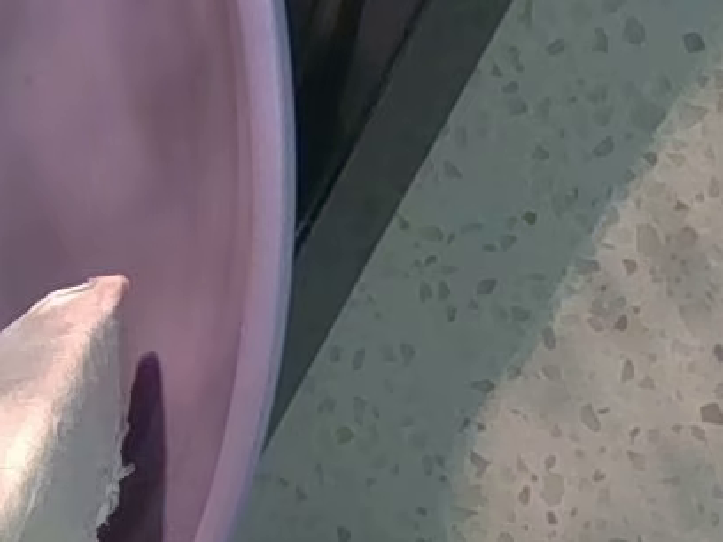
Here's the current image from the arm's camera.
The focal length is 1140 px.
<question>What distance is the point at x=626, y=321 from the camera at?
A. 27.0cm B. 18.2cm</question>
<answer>B</answer>
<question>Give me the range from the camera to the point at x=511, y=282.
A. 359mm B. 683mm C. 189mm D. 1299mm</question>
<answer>C</answer>
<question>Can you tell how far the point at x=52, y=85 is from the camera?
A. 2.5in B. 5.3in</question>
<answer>B</answer>
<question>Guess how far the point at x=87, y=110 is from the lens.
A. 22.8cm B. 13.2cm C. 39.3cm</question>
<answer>B</answer>
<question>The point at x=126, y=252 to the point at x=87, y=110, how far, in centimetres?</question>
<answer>1.7cm</answer>
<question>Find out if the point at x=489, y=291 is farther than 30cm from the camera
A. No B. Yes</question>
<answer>A</answer>
